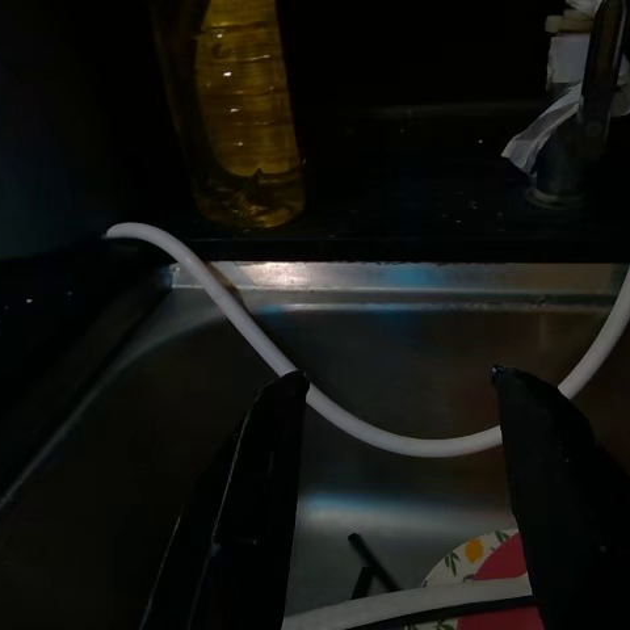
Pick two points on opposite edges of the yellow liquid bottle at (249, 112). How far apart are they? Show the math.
Real size ≈ 5.9 cm
Opposite edges: (199, 114), (292, 112)
Apparent size = √((292 - 199)² + (114 - 112)²) = 93 px
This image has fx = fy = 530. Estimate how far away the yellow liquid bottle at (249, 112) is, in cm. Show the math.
Depth = focal length · real size / apparent size = 530 · 5.9 / 93 = 33.6 cm
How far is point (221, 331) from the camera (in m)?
0.313
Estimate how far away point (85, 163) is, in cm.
31.9
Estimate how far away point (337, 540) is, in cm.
38.1
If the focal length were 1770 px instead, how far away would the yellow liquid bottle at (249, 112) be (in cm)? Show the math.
Depth = focal length · real size / apparent size = 1770 · 5.9 / 93 = 112.3 cm
